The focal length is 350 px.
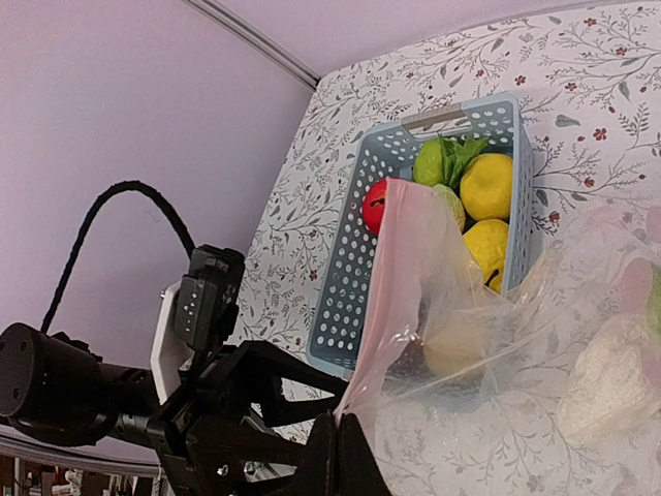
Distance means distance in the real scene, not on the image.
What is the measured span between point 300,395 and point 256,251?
325 millimetres

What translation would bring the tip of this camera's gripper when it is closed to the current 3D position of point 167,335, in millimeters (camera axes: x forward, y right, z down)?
(77, -89, -5)

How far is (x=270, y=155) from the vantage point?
79.3 centimetres

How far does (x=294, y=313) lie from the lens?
21.54 inches

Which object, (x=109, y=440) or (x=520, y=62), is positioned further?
(x=109, y=440)

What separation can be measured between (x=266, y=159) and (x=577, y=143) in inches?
25.36

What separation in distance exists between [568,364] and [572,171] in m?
0.195

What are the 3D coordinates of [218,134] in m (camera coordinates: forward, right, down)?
(0.705, -0.244, -0.238)

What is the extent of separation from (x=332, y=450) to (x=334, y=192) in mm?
526

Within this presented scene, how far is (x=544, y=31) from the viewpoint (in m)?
0.370

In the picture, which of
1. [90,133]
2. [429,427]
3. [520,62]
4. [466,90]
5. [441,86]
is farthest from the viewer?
[90,133]

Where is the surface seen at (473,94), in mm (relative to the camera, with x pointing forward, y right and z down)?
(435, 198, -212)

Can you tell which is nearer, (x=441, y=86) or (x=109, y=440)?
(x=441, y=86)

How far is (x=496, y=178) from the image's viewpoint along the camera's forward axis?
0.310 m

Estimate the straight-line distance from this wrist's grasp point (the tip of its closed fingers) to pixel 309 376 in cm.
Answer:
13.3

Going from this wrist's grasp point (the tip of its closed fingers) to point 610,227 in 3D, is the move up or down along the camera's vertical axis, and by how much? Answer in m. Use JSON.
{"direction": "up", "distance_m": 0.069}

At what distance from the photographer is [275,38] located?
2.346 feet

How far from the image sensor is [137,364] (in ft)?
2.050

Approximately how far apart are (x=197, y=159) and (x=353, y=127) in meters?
0.327

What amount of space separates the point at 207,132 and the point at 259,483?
26.77 inches

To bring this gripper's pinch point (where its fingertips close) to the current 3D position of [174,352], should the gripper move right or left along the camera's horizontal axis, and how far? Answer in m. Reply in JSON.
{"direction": "left", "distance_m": 0.089}

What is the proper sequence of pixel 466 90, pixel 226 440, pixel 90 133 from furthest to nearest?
pixel 90 133
pixel 466 90
pixel 226 440

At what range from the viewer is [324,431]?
0.081 m

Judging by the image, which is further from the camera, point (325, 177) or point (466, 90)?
point (325, 177)

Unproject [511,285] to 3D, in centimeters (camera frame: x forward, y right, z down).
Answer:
(26.4, 14.8, 3.3)

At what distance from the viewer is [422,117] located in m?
0.373

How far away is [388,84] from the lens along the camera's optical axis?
581 mm
